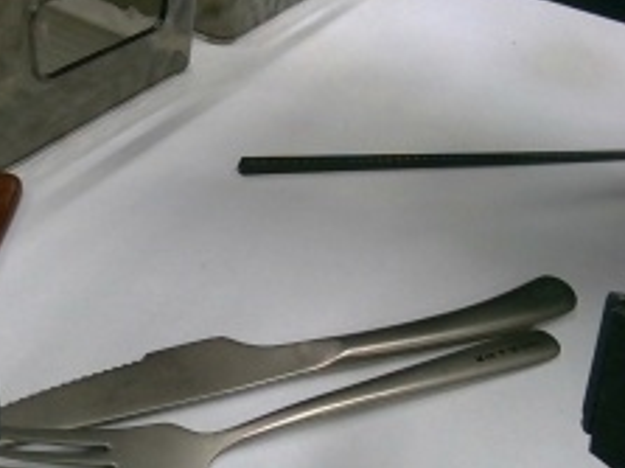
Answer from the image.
Prompt: What is the distance between the camera and point [589, 74]? Reply in plain English.
Response: The depth is 43.4 centimeters.

Prompt: Estimate the depth separation of point [399, 51] relative to point [46, 441]. Reply in plain English.
Response: Estimated 25.3 centimeters.

Prompt: What's the distance to point [273, 37] from the camera position? Reply in plain English.
Response: Estimated at 37.8 centimeters.

Prompt: Guess how far point [51, 12] is from the lens. Reply in plain English.
Response: It's roughly 22.0 centimeters from the lens.

Prompt: How far is point [461, 292] from where the picture was taken? Reply in plain English.
Response: Looks like 23.6 centimeters.

Prompt: How far is point [273, 37] from point [281, 376]? Reply in plain English.
Response: ~25.5 centimeters

